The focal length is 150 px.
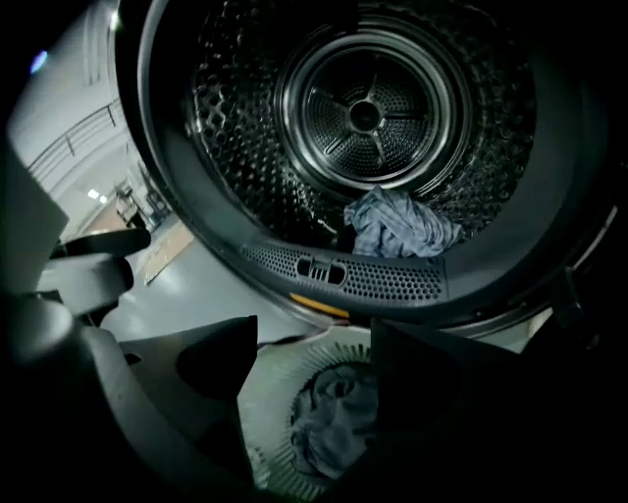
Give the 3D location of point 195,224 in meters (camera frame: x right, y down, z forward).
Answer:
(-0.208, -0.044, 0.221)

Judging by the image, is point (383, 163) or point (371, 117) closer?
point (371, 117)

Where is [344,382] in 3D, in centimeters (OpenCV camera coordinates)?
(7.0, 29.8, 26.3)

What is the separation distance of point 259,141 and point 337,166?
0.279m

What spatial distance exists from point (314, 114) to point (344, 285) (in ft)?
1.753

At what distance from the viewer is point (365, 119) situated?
1.131ft

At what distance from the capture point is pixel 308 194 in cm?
54.0

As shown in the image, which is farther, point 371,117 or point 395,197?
point 371,117

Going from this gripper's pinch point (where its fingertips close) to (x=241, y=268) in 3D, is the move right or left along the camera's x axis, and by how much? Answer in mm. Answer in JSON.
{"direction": "left", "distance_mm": 132}

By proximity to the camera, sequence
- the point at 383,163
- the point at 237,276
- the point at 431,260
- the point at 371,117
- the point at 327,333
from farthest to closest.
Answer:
the point at 383,163 → the point at 371,117 → the point at 237,276 → the point at 327,333 → the point at 431,260

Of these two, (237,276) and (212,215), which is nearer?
(212,215)

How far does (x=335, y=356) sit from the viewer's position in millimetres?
284

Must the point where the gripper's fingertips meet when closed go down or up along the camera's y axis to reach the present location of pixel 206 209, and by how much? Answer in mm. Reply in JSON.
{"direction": "up", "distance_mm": 119}

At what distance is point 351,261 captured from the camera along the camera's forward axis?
19.4 centimetres

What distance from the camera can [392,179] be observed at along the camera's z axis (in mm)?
432

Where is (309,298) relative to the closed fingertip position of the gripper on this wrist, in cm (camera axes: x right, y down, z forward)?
(0.1, 2.1, 11.3)

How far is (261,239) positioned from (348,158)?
1.368 feet

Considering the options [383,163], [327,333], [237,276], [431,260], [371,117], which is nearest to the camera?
[431,260]

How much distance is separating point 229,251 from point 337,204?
43.9 cm

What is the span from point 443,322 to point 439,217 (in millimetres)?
196

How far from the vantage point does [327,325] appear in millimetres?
227

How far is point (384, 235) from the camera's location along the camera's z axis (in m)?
0.289

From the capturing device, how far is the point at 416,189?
1.304ft

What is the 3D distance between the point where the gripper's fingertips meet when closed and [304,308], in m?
0.156

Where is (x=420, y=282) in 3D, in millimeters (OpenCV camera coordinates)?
(116, 36, 139)

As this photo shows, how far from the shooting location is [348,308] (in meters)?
0.188

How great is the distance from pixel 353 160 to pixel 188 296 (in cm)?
107.3
